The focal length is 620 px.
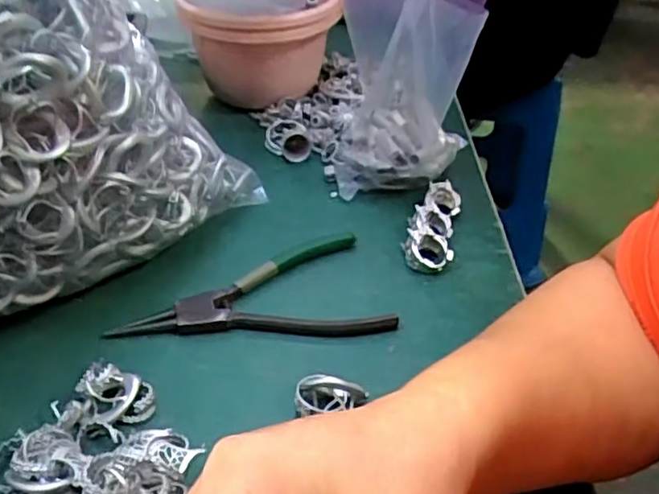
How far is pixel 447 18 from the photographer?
37.4 centimetres

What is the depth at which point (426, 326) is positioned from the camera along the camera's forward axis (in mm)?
376

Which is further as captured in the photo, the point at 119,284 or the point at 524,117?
the point at 524,117

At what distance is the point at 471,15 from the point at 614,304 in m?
0.186

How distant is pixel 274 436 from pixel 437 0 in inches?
11.68

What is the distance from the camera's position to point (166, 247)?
40.8 cm

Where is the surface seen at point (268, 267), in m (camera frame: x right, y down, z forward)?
(-0.040, 0.013, 0.402)

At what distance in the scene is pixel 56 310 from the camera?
373 millimetres

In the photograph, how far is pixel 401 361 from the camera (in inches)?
14.14

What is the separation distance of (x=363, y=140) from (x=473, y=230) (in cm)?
11.7

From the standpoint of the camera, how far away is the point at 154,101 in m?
0.352

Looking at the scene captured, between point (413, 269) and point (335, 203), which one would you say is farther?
point (335, 203)

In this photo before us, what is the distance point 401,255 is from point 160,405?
189mm

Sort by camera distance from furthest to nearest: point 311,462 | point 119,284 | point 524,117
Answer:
point 524,117
point 119,284
point 311,462

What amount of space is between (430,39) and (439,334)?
18.2 centimetres

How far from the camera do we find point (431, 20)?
0.386 m

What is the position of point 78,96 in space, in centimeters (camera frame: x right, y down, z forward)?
(-12.5, -7.5, 30.1)

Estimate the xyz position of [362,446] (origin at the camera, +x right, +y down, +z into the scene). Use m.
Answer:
(0.010, 0.058, 0.182)

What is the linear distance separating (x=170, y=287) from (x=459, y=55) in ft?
0.767

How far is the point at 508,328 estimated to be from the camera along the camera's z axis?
0.932 feet

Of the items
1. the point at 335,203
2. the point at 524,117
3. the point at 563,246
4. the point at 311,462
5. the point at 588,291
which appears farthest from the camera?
the point at 563,246

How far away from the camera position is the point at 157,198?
363 millimetres

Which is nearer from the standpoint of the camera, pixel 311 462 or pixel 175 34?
pixel 311 462
